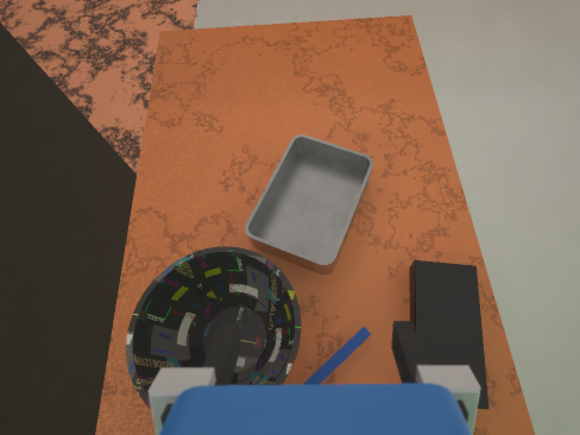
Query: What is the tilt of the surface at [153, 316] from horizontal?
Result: 76°
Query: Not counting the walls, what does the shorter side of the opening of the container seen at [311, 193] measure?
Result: 3.6 in
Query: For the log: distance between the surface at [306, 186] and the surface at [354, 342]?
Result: 7.2 in
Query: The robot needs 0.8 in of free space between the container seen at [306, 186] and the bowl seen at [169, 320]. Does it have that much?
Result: yes
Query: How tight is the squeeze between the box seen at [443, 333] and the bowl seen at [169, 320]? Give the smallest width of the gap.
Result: 4.2 in
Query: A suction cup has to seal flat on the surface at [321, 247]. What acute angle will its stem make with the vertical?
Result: 0°
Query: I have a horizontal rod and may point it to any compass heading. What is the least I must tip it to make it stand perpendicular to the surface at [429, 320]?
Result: 90°
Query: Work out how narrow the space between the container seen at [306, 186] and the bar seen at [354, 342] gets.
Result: 2.5 in
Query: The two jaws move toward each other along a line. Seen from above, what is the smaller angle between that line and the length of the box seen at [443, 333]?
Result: 84°
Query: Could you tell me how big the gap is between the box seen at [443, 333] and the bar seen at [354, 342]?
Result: 1.5 in
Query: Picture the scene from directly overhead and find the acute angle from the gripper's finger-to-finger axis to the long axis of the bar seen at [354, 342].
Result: 41°
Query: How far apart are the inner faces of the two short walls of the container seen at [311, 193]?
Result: 5.2 in
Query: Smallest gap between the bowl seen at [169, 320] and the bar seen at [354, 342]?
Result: 1.1 in
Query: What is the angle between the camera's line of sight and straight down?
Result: 25°
